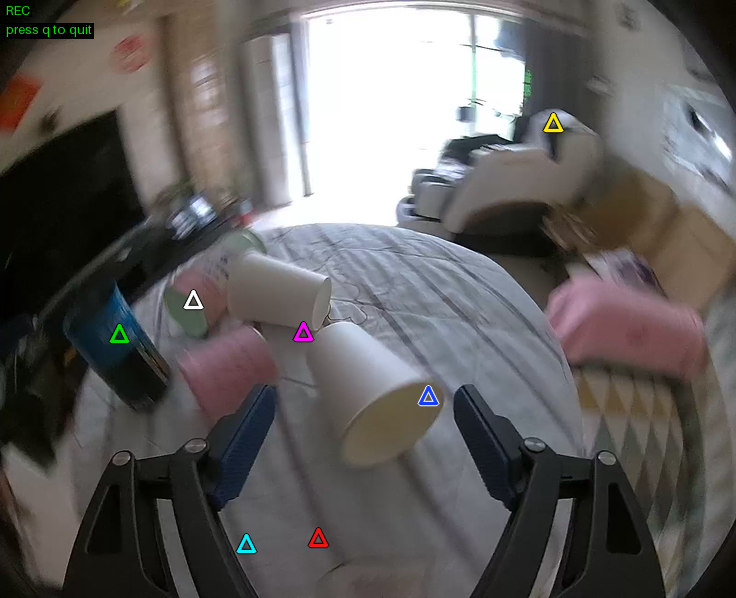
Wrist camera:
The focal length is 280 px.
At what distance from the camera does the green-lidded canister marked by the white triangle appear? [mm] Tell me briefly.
Close to 232 mm.
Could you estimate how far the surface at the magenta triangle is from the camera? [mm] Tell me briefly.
The depth is 265 mm.
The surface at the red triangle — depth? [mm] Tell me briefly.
The camera is 133 mm from the surface at the red triangle.
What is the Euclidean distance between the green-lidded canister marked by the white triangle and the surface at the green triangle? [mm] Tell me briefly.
The distance is about 86 mm.
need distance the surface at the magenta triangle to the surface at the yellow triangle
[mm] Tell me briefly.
Looks like 1970 mm.
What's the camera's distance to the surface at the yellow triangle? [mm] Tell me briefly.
Around 1165 mm.
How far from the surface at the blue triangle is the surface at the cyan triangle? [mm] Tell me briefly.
Straight line: 150 mm.
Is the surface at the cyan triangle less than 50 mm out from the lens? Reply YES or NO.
NO
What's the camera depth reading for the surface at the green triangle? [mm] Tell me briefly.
155 mm or so.
